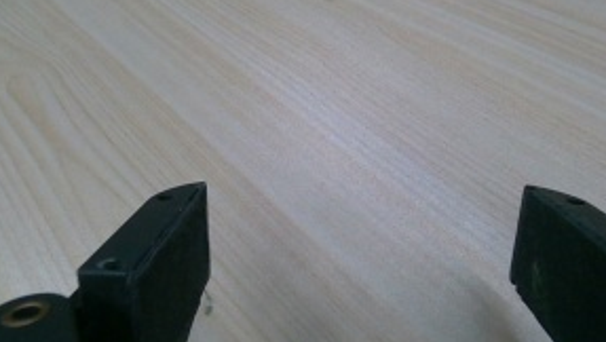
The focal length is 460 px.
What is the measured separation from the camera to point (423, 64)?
15.8 centimetres

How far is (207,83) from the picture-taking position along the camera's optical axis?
17.1 centimetres

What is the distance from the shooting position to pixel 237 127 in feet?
0.514

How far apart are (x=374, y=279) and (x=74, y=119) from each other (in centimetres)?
12.5

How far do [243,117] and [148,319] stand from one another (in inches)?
3.97

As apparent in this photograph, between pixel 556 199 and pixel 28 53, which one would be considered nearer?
pixel 556 199

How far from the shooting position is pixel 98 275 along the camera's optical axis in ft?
0.205

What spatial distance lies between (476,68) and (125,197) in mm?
123

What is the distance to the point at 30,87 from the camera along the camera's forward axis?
187 millimetres

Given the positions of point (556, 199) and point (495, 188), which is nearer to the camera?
point (556, 199)

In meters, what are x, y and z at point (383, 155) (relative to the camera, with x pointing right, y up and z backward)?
(0.025, 0.005, -0.141)

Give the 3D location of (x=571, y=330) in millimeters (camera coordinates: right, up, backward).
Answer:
(45, -27, -75)

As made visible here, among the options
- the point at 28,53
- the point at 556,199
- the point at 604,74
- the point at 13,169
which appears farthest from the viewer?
the point at 28,53

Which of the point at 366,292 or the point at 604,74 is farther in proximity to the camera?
the point at 604,74

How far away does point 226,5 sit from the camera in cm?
19.4

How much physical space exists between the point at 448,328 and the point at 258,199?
0.065 metres

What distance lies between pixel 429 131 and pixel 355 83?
3.2 cm

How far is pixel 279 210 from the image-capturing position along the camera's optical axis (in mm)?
137

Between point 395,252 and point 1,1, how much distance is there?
224 millimetres

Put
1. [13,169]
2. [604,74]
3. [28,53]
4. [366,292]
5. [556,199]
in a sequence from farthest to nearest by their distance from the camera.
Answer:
[28,53] > [13,169] > [604,74] > [366,292] > [556,199]

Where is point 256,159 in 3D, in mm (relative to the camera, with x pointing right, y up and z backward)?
(-15, 4, -148)

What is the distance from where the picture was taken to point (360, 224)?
130 mm

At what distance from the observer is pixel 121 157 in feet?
0.520
